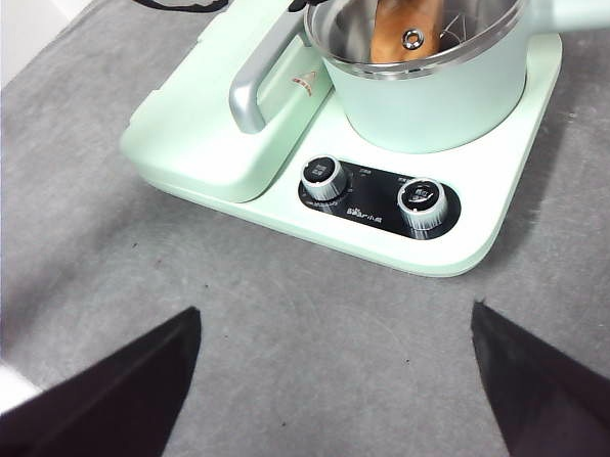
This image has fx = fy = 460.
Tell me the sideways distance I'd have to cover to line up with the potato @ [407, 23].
right by 0.050 metres
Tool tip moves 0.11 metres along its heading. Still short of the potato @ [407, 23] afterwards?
yes
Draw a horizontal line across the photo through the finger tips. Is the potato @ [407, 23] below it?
no
